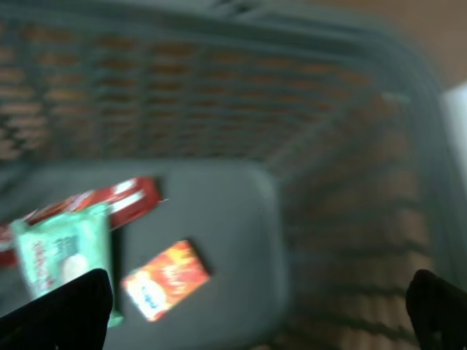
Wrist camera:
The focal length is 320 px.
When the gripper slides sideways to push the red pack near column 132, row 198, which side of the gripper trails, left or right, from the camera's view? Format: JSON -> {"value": "right"}
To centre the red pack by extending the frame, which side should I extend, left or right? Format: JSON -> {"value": "left"}
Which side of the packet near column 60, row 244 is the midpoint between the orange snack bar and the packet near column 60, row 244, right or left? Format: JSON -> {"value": "right"}
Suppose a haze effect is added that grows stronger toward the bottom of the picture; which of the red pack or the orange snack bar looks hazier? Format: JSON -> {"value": "the orange snack bar"}
